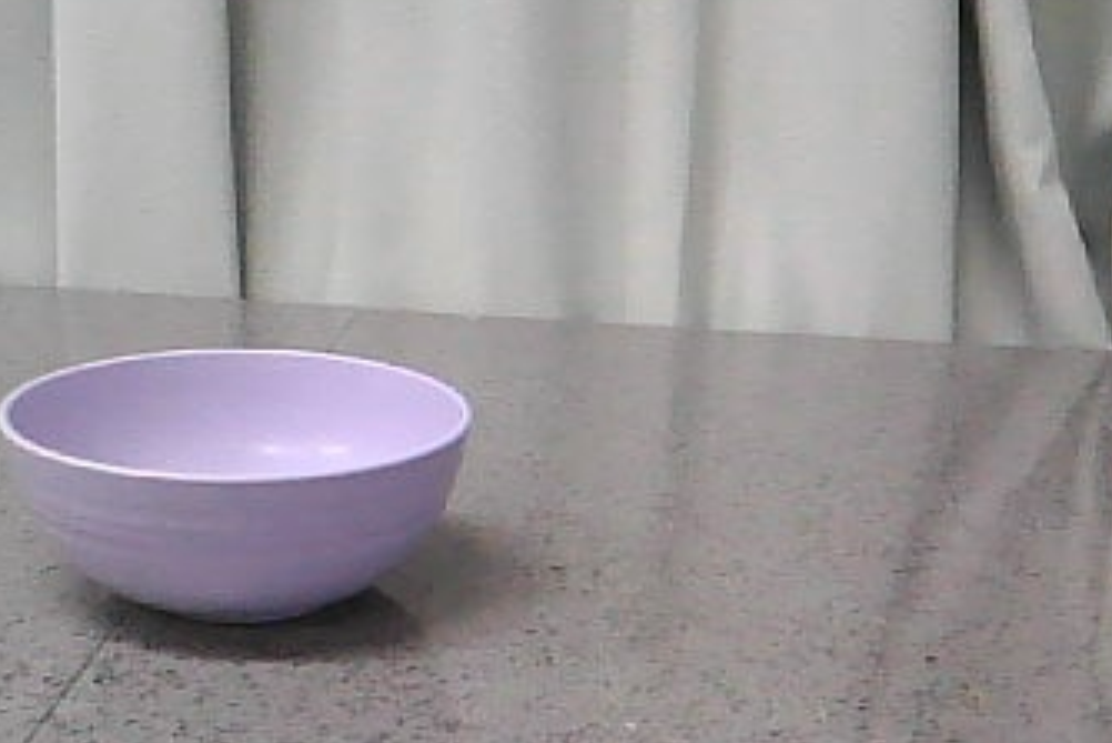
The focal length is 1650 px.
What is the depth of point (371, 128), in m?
0.862
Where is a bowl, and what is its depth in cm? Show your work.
Pixel: (234, 481)
Edges: (21, 486), (451, 486)
Span in the image = 451 − 21 = 430 px
Actual span ≈ 11.5 cm
Depth = focal length × actual span ÷ span in the image = 1650 × 11.5 ÷ 430 = 44.1 cm
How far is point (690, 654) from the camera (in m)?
0.483
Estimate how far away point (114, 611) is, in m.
0.485
